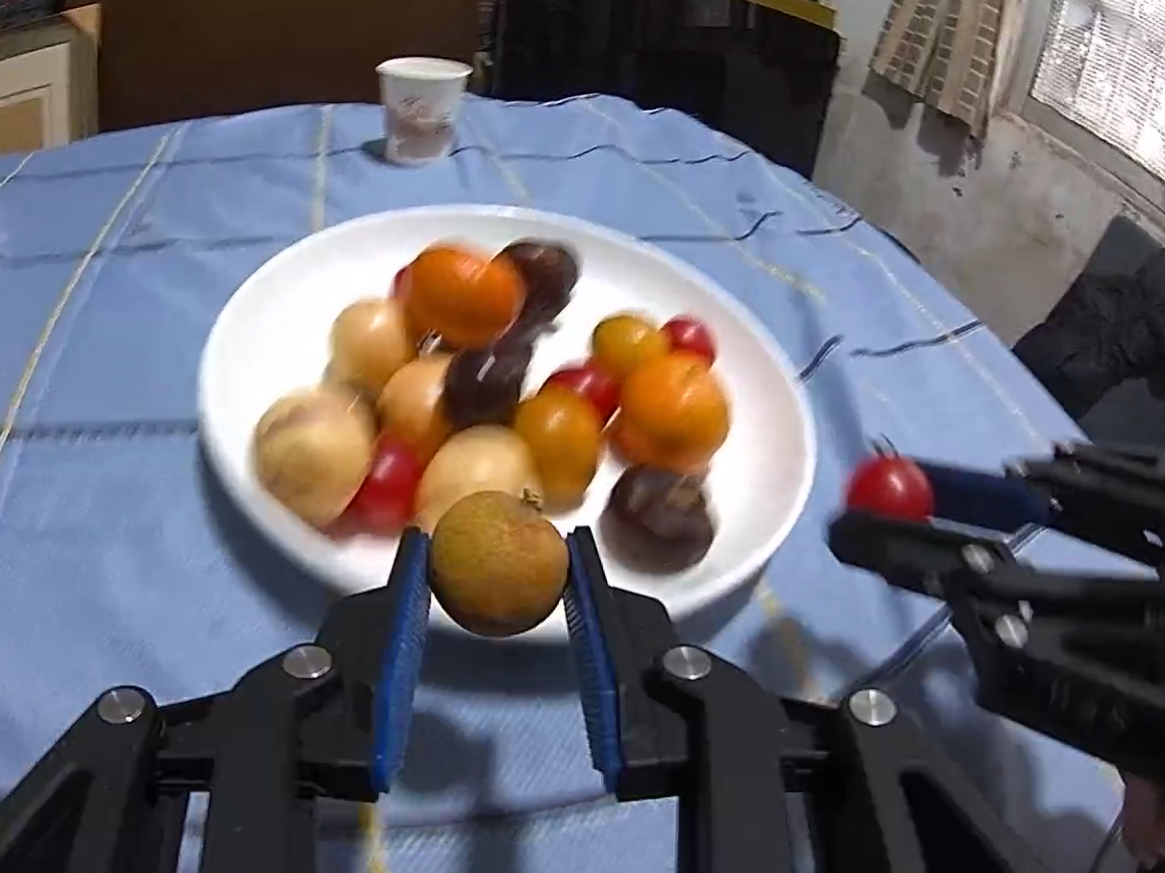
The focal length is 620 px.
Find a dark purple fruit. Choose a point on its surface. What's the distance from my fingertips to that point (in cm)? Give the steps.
Where the fingertips would meet: at (492, 556), depth ≈ 13.1 cm
Dark purple fruit: at (655, 524), depth ≈ 19.8 cm
Forward = object depth − fingertip depth = 19.8 − 13.1 = 6.7 cm
Right of the fingertips ≈ 5.4 cm
Down from the fingertips ≈ 0.8 cm
Total distance = √(forward² + right² + down²) = √(6.7² + 5.4² + 0.8²) = 8.6 cm
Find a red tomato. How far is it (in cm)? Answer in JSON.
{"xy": [890, 484], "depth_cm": 14.6}
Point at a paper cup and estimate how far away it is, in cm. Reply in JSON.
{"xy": [422, 90], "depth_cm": 43.8}
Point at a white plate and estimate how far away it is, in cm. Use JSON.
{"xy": [265, 347], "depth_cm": 25.2}
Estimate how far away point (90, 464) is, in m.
0.218
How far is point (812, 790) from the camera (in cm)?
6.1
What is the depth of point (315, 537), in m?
0.171
